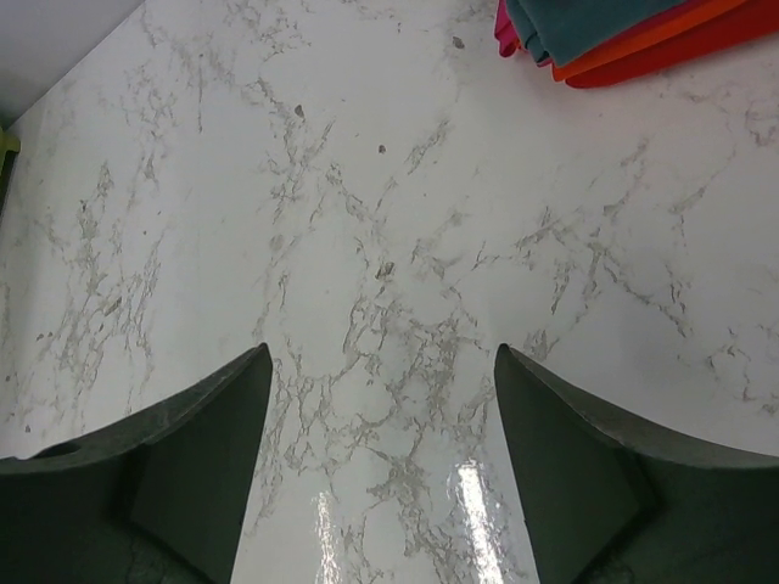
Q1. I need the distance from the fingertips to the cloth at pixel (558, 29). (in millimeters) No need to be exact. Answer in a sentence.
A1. The separation between the fingertips and the cloth at pixel (558, 29) measures 147 millimetres.

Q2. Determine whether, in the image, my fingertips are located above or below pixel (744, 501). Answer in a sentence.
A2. In the image, the fingertips are above pixel (744, 501).

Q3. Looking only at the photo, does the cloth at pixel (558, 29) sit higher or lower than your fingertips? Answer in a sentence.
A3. In the photo, the cloth at pixel (558, 29) appears higher than the fingertips.

